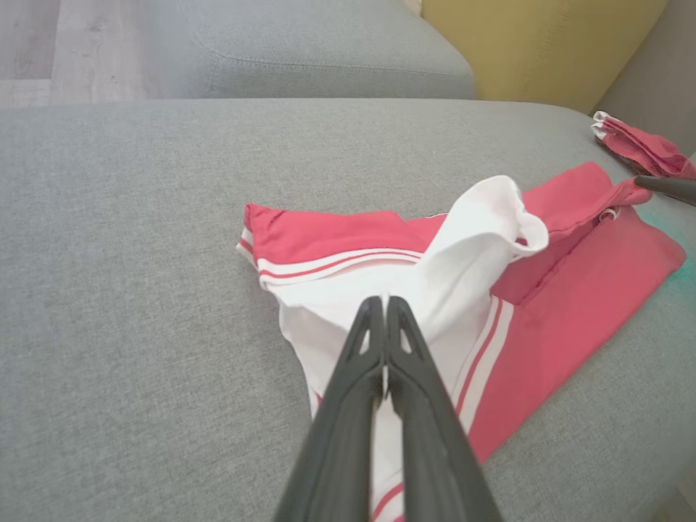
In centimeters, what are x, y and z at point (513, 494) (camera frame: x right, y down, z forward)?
(9.4, 13.3, 18.5)

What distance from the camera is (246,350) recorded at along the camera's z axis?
7.78 inches

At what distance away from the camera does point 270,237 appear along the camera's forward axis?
0.208 meters

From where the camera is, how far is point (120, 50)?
1.128m

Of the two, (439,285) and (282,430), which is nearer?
(439,285)

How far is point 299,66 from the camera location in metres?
0.553

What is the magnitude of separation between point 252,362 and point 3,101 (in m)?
1.088

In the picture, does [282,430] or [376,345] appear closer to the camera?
[376,345]

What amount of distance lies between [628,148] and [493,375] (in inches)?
17.89

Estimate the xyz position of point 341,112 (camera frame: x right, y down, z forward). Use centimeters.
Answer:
(-0.7, -16.3, 39.8)

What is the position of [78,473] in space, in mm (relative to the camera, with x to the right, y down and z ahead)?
(-115, 91, 152)

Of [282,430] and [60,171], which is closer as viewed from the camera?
[282,430]

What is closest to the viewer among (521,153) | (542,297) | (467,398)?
(467,398)

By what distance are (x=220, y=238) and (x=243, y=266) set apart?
2.8 centimetres

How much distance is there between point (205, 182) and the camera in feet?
0.892

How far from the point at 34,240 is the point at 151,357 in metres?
0.107

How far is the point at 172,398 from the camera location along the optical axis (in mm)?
177

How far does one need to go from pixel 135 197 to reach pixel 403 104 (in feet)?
1.083

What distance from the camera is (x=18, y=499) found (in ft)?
0.471

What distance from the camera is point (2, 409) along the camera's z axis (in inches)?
6.36

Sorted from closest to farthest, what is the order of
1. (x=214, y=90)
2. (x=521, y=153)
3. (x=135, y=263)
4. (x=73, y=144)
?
(x=135, y=263) → (x=73, y=144) → (x=521, y=153) → (x=214, y=90)

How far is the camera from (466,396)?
196 mm

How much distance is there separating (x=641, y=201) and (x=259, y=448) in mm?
434
